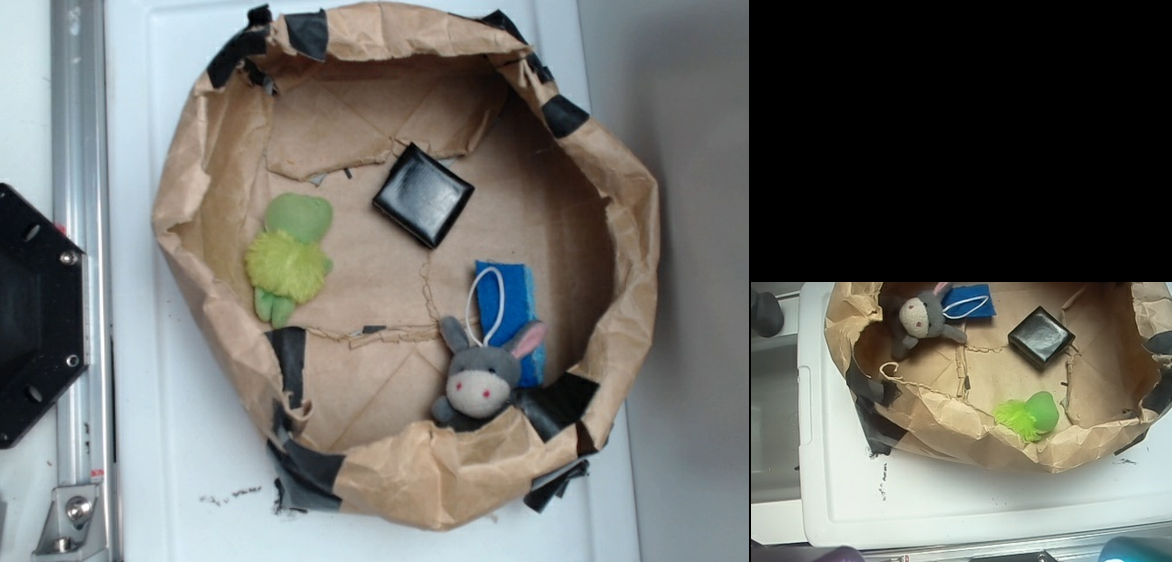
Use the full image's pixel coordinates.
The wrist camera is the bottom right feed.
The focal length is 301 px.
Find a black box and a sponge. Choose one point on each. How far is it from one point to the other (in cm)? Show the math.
Black box: at (1041, 337), depth ≈ 27.7 cm
Sponge: at (967, 298), depth ≈ 27.7 cm
Gap in the image plane ≈ 7.8 cm
Depth gap = 27.7 - 27.7 = 0.0 cm
Straight-line distance = √(gap in the image plane² + depth gap²) = √(7.8² + 0.0²) = 7.8 cm
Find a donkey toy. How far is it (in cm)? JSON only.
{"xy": [920, 318], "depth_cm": 25.7}
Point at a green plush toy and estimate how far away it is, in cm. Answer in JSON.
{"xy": [1031, 414], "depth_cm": 26.5}
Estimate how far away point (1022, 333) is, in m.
0.28
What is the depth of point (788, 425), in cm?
30.1
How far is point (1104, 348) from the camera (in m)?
0.29
